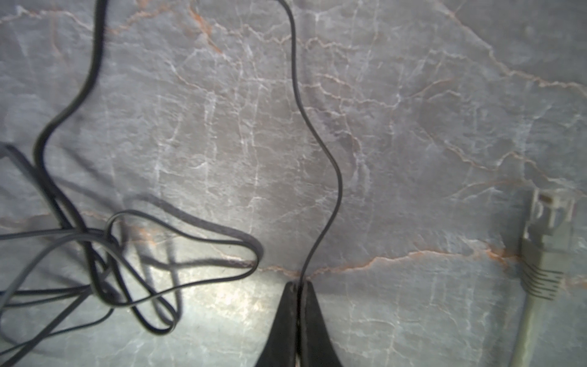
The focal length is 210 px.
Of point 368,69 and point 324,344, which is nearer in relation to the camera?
point 324,344

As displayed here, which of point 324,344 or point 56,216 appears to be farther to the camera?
point 56,216

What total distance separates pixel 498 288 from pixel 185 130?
0.524ft

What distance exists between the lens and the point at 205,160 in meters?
0.090

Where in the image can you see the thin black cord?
(340,183)

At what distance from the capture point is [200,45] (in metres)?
0.082

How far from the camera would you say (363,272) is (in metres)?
0.098

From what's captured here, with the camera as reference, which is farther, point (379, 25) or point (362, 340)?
point (362, 340)

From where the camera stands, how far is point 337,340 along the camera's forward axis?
104 mm

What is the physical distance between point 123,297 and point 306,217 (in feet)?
0.321

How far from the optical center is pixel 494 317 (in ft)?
0.331

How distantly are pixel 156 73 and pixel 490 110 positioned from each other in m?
0.138

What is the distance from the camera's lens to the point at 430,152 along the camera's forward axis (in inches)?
3.47

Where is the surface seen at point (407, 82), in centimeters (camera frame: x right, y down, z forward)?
(4.5, -3.6, 8.4)

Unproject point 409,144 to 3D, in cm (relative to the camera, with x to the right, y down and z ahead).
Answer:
(4.8, -1.3, 8.8)

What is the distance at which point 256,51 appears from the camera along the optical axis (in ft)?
0.271

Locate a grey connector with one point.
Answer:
(549,219)

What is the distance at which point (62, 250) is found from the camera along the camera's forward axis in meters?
0.097

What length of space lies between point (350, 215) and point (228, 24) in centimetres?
9.0
